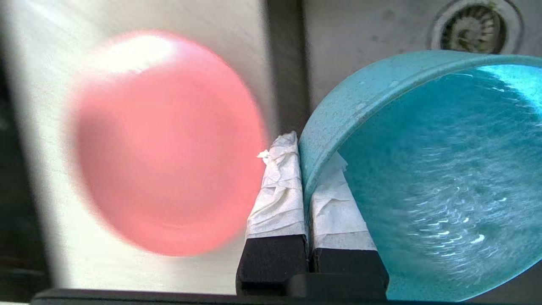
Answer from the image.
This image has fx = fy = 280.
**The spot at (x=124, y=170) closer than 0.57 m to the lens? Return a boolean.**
true

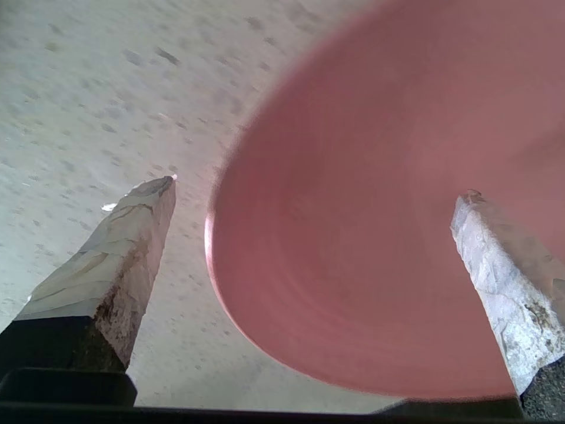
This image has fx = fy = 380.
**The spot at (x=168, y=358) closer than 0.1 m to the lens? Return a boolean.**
false

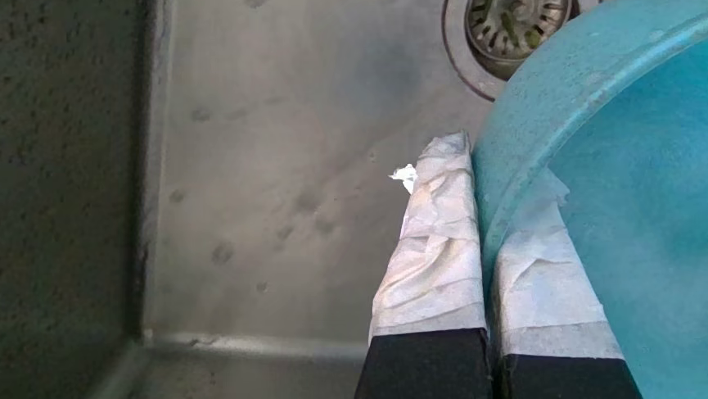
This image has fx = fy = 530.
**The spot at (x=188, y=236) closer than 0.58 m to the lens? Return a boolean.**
true

